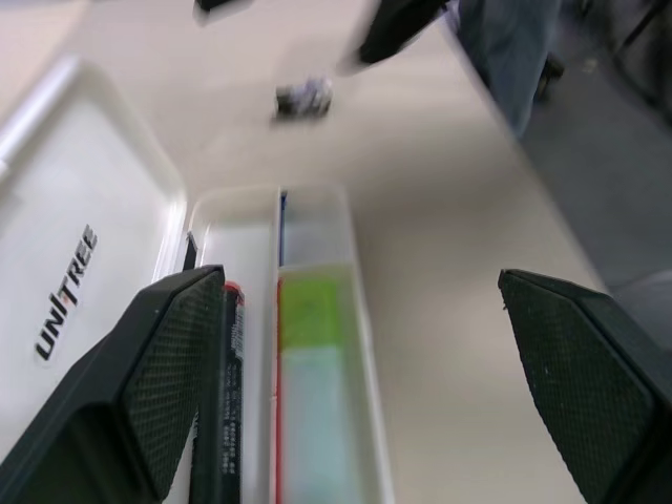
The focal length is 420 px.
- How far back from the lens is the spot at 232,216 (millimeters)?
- Estimated at 236 mm.
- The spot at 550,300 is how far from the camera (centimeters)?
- The spot at 550,300 sits about 8.1 cm away.
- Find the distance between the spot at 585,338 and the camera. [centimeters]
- I'd estimate 7.0 cm.
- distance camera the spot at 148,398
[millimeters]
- Its depth is about 63 mm.
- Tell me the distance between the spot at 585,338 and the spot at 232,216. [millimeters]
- It's about 198 mm.
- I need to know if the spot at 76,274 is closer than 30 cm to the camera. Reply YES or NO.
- YES
